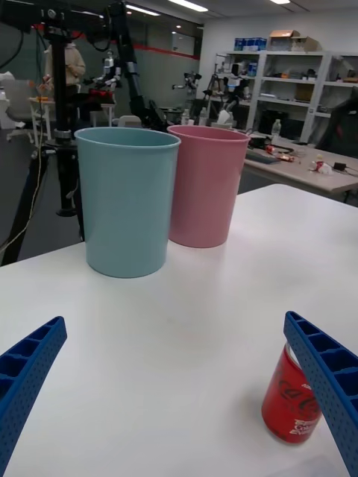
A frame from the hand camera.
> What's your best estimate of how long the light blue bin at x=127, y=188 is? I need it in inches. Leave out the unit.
10.5
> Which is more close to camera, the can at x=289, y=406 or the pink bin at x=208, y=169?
can
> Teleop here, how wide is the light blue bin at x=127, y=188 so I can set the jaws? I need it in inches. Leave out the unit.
5.5
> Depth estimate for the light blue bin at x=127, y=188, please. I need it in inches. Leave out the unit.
16.5
